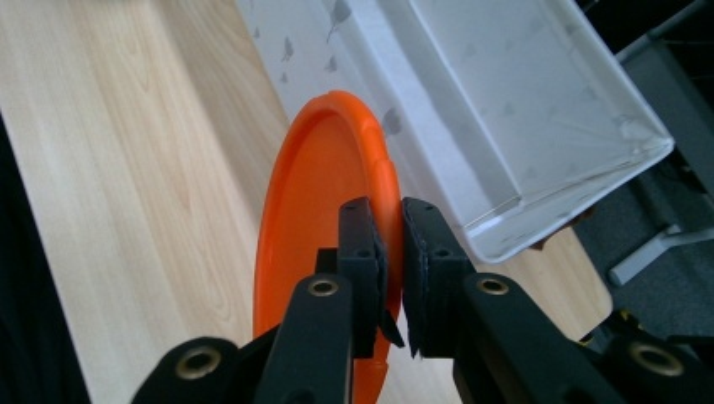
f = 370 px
Of the two, pixel <423, 179> and pixel <482, 334>, which one is farther back? Answer: Pixel <423, 179>
How big is the depth gap between pixel <645, 266> and pixel <362, 216>? Answer: Approx. 1.432 metres
Which would the camera see as farther away: pixel <667, 361> or pixel <580, 145>? Answer: Pixel <580, 145>
